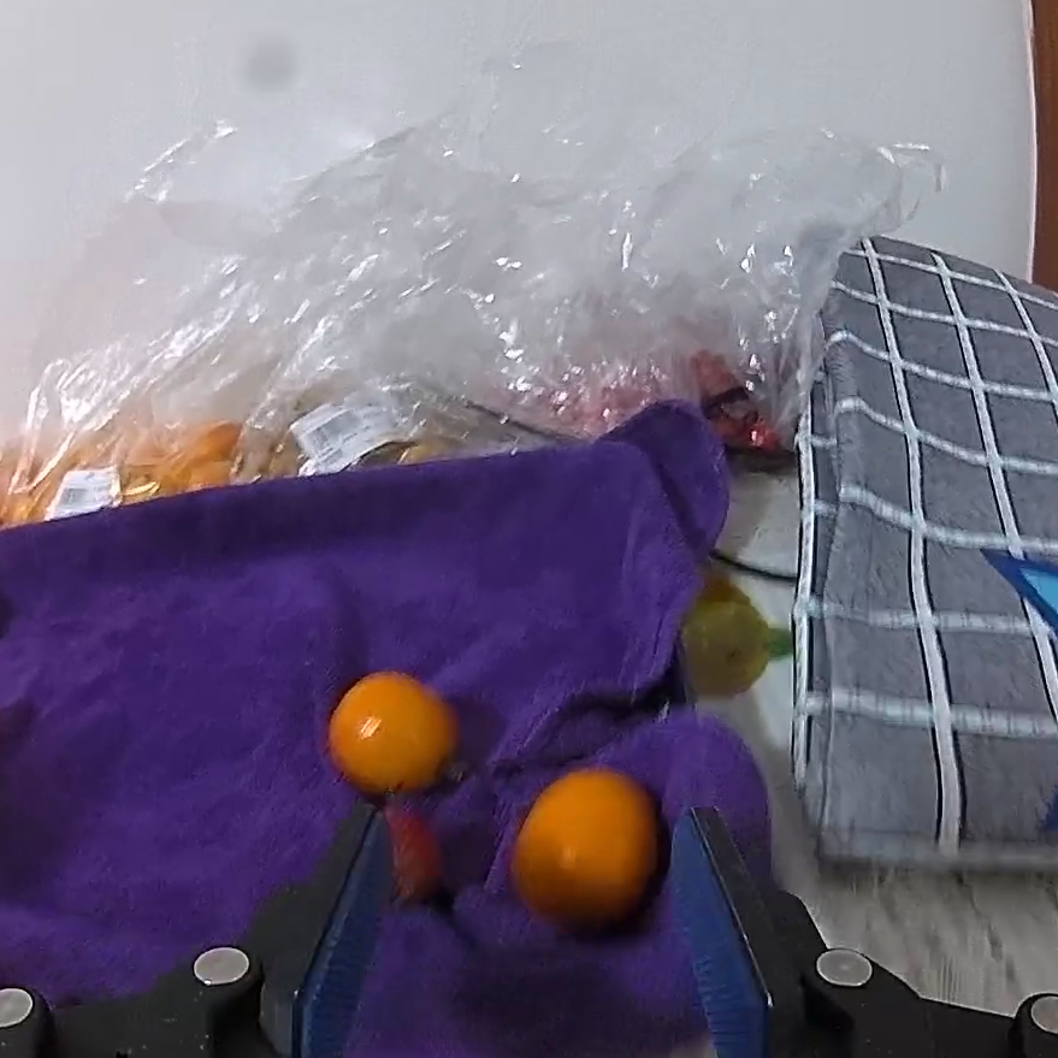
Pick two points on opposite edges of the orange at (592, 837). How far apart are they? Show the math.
Physical span: about 3.6 cm
Opposite edges: (558, 925), (618, 774)
Span in the image = sqrt((618 - 558)^2 + (925 - 774)^2) = 162 px
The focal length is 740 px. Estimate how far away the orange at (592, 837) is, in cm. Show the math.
Distance from the camera = focal length * physical span / span in the image = 740 * 3.6 / 162 = 16.4 cm
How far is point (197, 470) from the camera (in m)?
0.344
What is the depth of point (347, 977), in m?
0.083
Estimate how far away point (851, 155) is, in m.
0.282
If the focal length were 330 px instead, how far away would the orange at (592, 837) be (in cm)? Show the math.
Distance from the camera = focal length * physical span / span in the image = 330 * 3.6 / 162 = 7.3 cm
